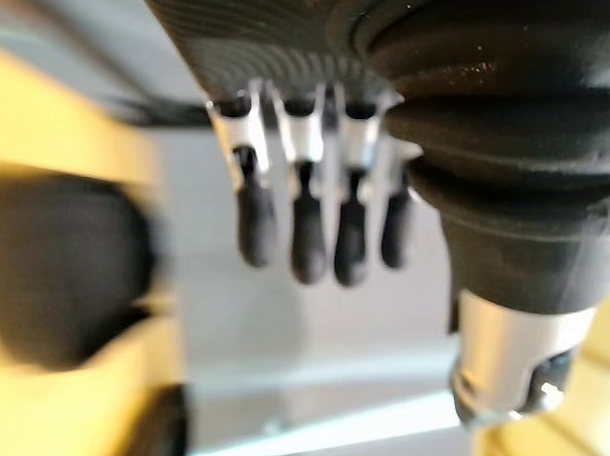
### Q: distance between the spot at (504, 380) and the spot at (36, 65)?
1) 5.6in
2) 9.7in
3) 16.7in
3

### what depth is the spot at (242, 247) at
1) 2.6in
2) 5.0in
2

### Tell me the distance between the camera and the spot at (290, 17).
1) 2.5in
2) 1.3in
1

